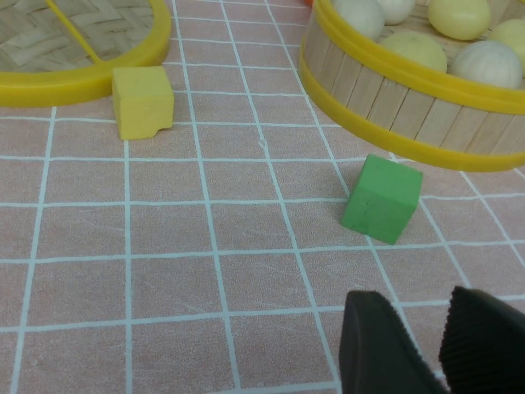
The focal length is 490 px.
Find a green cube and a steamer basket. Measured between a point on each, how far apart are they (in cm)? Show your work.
Green cube: at (382, 204), depth ≈ 30.2 cm
Steamer basket: at (462, 125), depth ≈ 35.7 cm
Gap in the image plane ≈ 9.4 cm
Depth gap = 35.7 - 30.2 = 5.5 cm
Distance = sqrt(gap in the image plane^2 + depth gap^2) = sqrt(9.4^2 + 5.5^2) = 10.9 cm
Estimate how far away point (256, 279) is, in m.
0.289
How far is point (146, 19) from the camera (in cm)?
43.5
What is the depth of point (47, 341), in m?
0.238
